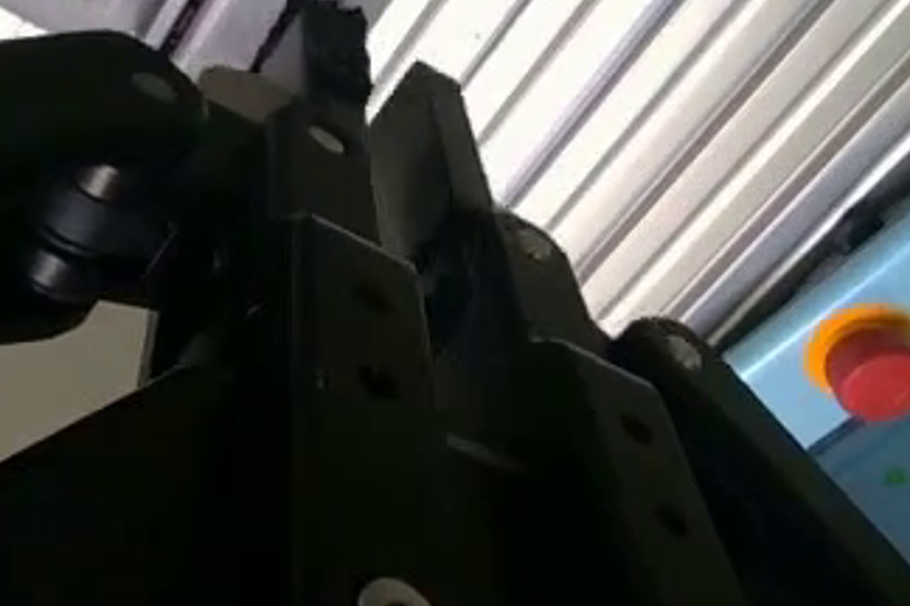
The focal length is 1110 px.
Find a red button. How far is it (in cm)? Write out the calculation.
Pixel: (877, 377)
Endpoints: (843, 408), (909, 342)
Size in the image = √((909 - 843)² + (408 - 342)²) = 93 px
Real size ≈ 2.8 cm
Depth = focal length × real size / size in the image = 1110 × 2.8 / 93 = 33.4 cm
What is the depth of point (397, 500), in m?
0.072
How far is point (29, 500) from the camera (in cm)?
6.9
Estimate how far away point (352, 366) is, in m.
0.082
